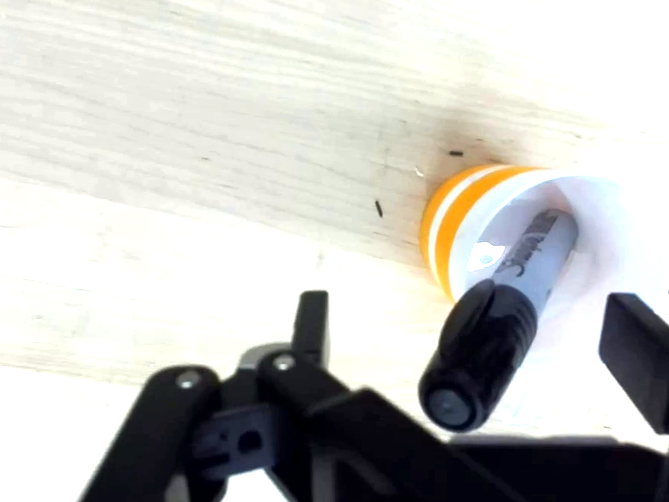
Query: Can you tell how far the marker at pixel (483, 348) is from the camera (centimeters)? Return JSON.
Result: {"estimate_cm": 14.3}
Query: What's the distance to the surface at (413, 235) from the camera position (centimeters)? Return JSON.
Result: {"estimate_cm": 26.1}
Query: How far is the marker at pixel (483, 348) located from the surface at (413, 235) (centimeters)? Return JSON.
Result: {"estimate_cm": 12.3}
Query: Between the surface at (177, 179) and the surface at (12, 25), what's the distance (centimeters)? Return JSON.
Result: {"estimate_cm": 8.5}
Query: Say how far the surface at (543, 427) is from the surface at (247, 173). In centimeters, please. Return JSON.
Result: {"estimate_cm": 20.0}
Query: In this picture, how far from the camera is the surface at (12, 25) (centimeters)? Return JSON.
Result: {"estimate_cm": 23.0}
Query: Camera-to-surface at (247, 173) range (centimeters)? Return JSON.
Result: {"estimate_cm": 24.9}
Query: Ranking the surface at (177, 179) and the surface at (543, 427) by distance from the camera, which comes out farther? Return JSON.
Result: {"estimate": "surface at (543, 427)"}
